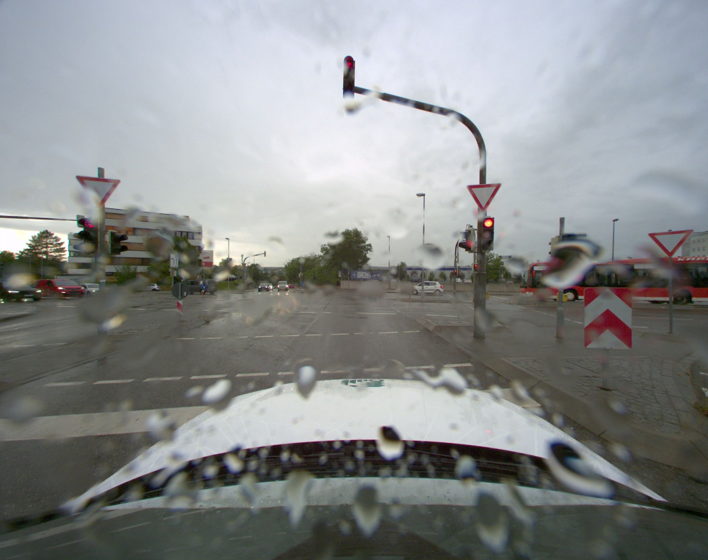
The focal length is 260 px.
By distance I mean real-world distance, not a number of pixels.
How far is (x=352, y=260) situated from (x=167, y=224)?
43986 millimetres

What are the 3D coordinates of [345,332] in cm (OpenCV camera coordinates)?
(-38, 155, 766)

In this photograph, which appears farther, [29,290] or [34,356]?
[29,290]

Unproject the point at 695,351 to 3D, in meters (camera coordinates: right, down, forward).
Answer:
(7.49, 1.60, 5.90)

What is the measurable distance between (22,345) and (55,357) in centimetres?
256

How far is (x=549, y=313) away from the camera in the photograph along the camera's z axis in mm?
3521

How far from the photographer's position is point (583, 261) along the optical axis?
19418mm

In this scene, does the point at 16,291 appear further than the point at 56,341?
Yes

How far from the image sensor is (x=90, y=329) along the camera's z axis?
9.04 metres

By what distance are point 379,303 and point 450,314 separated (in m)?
6.35

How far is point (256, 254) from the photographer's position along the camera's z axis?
42678 millimetres

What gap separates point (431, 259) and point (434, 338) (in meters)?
14.3

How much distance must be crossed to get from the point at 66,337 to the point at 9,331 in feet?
11.9

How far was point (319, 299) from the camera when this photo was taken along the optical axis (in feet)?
71.6

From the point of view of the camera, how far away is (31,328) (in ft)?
31.2

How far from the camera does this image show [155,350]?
8893mm

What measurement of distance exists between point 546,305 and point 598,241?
7.29m

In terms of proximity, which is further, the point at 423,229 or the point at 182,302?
the point at 423,229

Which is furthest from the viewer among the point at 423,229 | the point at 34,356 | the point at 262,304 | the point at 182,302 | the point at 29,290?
the point at 29,290

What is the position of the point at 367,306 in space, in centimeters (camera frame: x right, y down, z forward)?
(52, 159, 1555)

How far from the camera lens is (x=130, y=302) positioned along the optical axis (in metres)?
8.65

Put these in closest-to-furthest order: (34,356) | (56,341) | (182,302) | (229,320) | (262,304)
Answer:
(34,356) → (56,341) → (182,302) → (229,320) → (262,304)

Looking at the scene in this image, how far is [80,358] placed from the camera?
5360 millimetres
